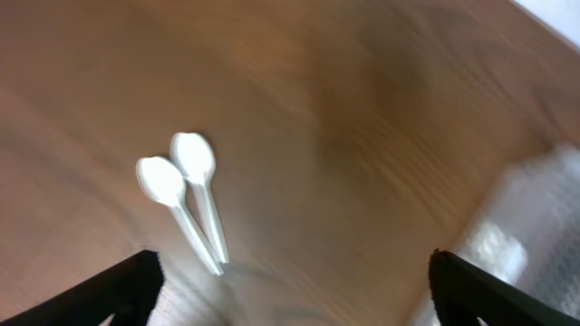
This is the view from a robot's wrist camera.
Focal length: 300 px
(1) Camera distance of the spot at pixel [130, 129] in centimetres?
Solution: About 38.0 centimeters
(2) Estimate the camera's range to the spot at pixel [476, 307]. Measure in centimetres.
Solution: About 7.3 centimeters
(3) How much distance separates the camera from the spot at pixel [105, 222] in centimetres?
Solution: About 36.5 centimeters
(4) Need depth of the spot at pixel [87, 95] from the camera. Measure in centimetres.
Solution: About 38.2 centimeters
(5) For this image, is the spot at pixel [363, 221] less than 20 centimeters away from the camera? Return a boolean.
Solution: False
(6) need distance the spot at pixel [363, 221] to the spot at pixel [214, 235]
Measure in centimetres.
Solution: About 19.4 centimeters
(7) Is the spot at pixel [542, 57] in excess of 30 centimeters from the lens? Return a boolean.
Solution: True
